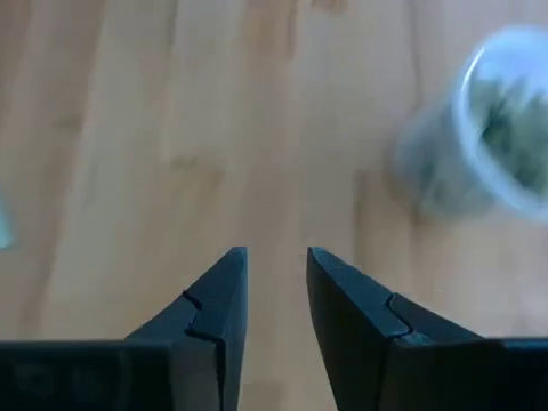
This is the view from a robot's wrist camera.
Figure out the depth difference between the surface at (298, 103) and the closer surface at (61, 275)
=> around 6.7 cm
What's the distance to the surface at (394, 170) from the camera position?
=> around 26.4 cm
Between the surface at (207, 136) and the surface at (365, 299), which is further from where the shot was taken?
=> the surface at (207, 136)
What depth would a depth sensor at the camera report for the surface at (488, 111)?
=> around 20.8 cm
